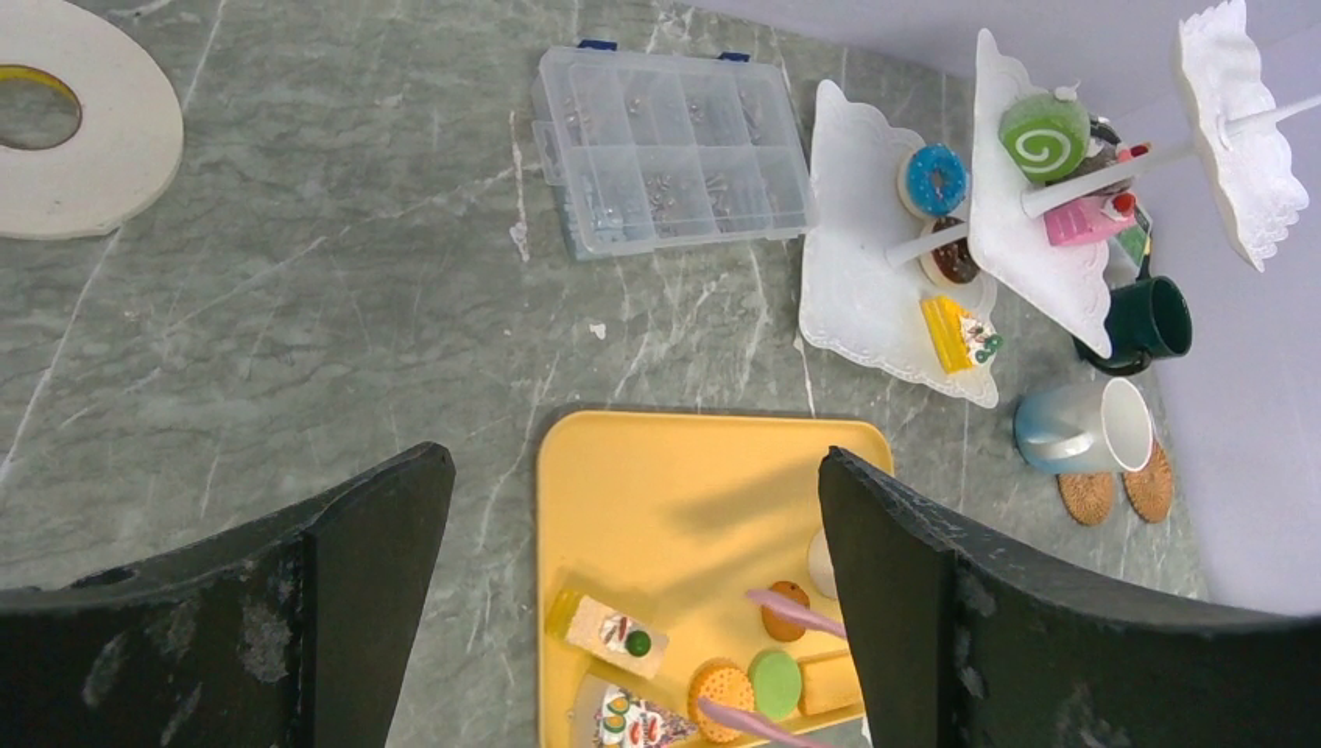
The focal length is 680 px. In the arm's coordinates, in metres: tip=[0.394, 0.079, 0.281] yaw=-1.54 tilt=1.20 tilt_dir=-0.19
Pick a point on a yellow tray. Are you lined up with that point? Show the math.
Yellow tray: at (676, 494)
Going straight down, the gripper lands at: (416, 513)
Error right in the picture ≈ 0.170 m
Error up in the picture ≈ 0.019 m
Picture right, in the arm's axes = (cos(yaw), sin(yaw)) = (cos(-1.54), sin(-1.54)) = (0.031, -1.000)
Picture up, in the arm's axes = (-sin(yaw), cos(yaw)) = (1.000, 0.031)
Move = error right · picture right + error up · picture up = 0.170 · (0.031, -1.000) + 0.019 · (1.000, 0.031) = (0.024, -0.169) m
Goal = tip + move = (0.394, 0.079) + (0.024, -0.169) = (0.418, -0.090) m
Distance to move = √(0.024² + (-0.169)²) = 0.171 m
Lined up (within 0.02 m)? 0.171 ≥ 0.02, so no
